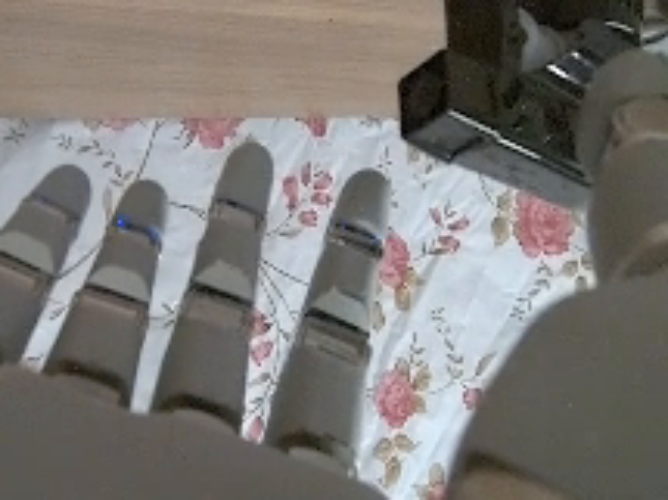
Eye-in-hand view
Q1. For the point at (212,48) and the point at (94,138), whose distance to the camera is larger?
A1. Probably the point at (94,138).

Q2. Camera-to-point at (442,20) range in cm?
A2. Its depth is about 52.7 centimeters.

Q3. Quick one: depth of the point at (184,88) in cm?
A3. 54.5 centimeters.

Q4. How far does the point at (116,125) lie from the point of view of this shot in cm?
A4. Roughly 58.2 centimeters from the viewpoint.

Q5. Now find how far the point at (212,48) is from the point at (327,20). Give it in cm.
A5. About 8.4 centimeters, straight-line.

